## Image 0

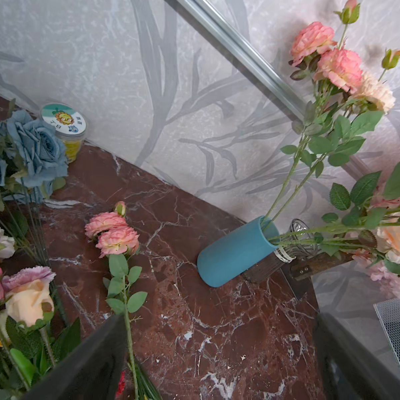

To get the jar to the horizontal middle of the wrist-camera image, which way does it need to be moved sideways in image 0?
right
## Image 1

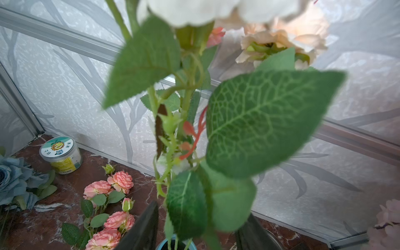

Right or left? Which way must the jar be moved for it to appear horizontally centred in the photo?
right
